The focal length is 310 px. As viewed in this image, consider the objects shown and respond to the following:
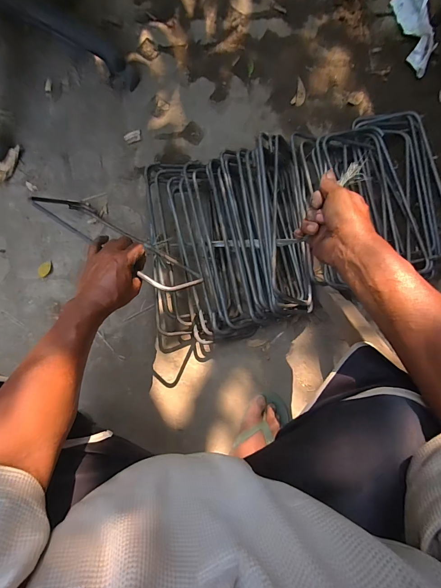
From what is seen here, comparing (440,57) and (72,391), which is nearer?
(72,391)

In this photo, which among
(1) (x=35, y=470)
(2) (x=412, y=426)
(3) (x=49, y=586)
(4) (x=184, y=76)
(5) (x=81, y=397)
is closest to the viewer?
(3) (x=49, y=586)

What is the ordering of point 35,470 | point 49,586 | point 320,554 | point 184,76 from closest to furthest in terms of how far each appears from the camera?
point 49,586
point 320,554
point 35,470
point 184,76

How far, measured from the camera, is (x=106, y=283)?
45.5 centimetres

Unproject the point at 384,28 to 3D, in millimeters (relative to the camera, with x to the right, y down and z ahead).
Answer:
(400, -647, 793)

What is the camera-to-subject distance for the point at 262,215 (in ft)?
2.022

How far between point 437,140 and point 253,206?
0.509m

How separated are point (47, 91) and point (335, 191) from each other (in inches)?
28.63

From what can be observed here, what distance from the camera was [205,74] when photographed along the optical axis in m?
0.752

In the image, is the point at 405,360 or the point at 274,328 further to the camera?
the point at 274,328

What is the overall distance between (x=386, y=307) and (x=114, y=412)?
57.3cm

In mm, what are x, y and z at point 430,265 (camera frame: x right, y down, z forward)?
(459, -60, 692)

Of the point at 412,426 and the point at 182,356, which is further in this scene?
the point at 182,356

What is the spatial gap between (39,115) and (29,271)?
36.4 centimetres

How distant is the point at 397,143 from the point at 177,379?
2.375 feet

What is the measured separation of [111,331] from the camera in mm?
684

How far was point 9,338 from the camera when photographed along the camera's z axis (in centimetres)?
65.3

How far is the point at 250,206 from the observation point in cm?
62.7

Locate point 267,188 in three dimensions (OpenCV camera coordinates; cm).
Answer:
(9.0, -20.5, 61.4)

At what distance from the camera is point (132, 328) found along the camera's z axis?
2.276ft

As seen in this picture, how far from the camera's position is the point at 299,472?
1.238ft

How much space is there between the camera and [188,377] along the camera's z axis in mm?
684

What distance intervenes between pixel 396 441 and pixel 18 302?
28.78 inches
